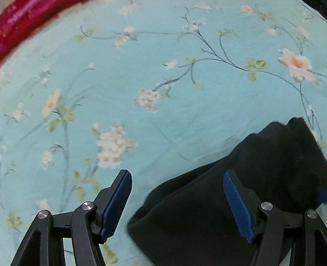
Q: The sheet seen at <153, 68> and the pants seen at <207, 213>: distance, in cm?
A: 24.6 centimeters
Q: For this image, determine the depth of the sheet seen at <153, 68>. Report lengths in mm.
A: 284 millimeters
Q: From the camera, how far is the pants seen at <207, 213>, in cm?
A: 14.0 centimeters
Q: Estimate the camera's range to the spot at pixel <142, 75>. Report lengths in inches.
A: 11.1 inches
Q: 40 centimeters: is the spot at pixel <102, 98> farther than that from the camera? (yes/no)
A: no
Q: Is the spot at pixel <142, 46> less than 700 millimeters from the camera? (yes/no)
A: yes
